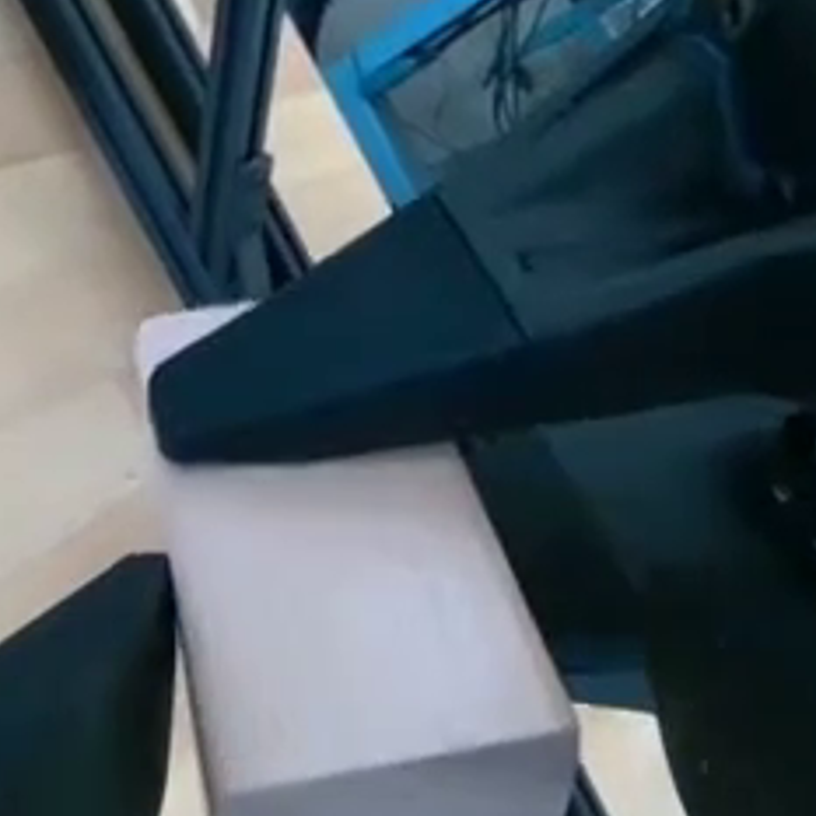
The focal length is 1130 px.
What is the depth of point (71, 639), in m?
0.087
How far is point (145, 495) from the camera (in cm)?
45.2
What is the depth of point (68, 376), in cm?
44.5
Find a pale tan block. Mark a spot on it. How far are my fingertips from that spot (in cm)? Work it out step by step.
Where the fingertips would meet: pixel (417, 623), depth ≈ 10.9 cm
Pale tan block: pixel (390, 737), depth ≈ 8.9 cm
Ahead = object depth − fingertip depth = 8.9 − 10.9 = -2.0 cm
Right of the fingertips ≈ -0.4 cm
Down from the fingertips ≈ 0.6 cm
Straight-line distance = √(ahead² + right² + down²) = √((-2.0)² + (-0.4)² + 0.6²) = 2.1 cm
